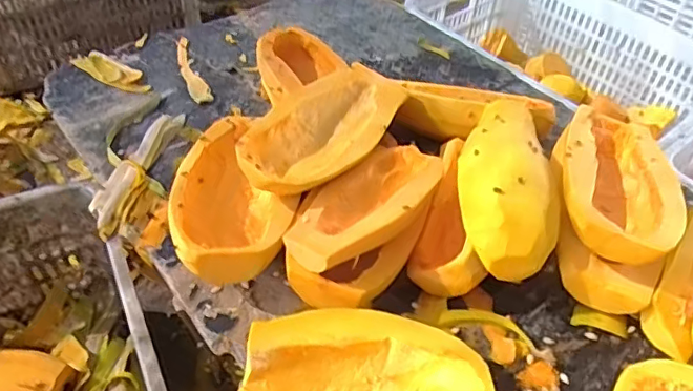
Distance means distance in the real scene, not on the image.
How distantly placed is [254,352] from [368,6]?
0.742 metres

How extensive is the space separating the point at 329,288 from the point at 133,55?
1.984ft

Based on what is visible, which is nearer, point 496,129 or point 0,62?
point 496,129

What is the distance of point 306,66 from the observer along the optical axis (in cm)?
78.0

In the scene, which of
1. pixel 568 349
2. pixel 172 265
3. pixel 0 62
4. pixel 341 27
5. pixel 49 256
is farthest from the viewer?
pixel 0 62

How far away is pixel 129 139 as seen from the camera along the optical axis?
2.601 feet

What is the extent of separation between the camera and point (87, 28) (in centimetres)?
126.7

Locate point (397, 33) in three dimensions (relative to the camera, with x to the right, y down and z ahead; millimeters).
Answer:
(86, -275, 1001)

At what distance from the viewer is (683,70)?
1057 mm

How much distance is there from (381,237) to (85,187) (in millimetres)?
403

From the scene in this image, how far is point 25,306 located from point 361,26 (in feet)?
2.206

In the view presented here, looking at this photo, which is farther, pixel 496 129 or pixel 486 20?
pixel 486 20

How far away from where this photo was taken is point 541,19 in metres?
1.240

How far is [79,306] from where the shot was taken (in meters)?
0.797

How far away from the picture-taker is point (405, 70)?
91.4 centimetres

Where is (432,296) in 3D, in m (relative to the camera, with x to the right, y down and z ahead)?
(0.088, 0.104, 0.606)

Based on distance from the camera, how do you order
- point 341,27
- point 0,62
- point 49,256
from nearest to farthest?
1. point 49,256
2. point 341,27
3. point 0,62

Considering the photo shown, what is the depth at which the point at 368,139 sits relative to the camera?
25.38 inches

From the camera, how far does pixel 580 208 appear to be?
1.806 feet

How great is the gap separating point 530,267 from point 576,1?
806 mm

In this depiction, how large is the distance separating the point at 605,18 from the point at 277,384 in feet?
3.193

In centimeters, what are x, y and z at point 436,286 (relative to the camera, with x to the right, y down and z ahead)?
(8.9, 9.0, 58.8)

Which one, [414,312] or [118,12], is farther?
[118,12]
